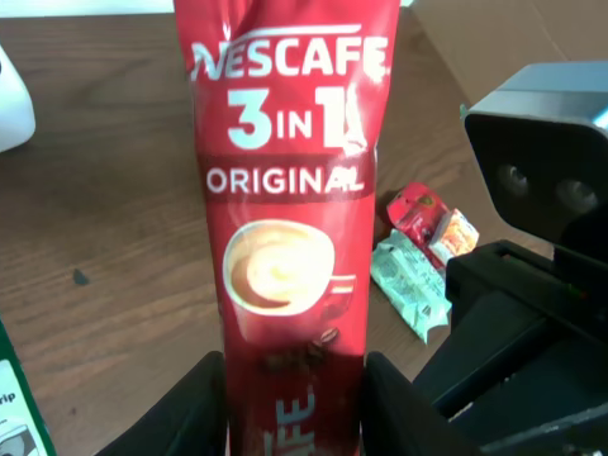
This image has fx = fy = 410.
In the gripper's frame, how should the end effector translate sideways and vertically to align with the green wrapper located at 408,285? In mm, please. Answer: right: 142mm, then down: 209mm
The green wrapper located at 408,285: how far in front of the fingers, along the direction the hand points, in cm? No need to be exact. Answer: approximately 35cm
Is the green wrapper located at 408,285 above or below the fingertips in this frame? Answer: above
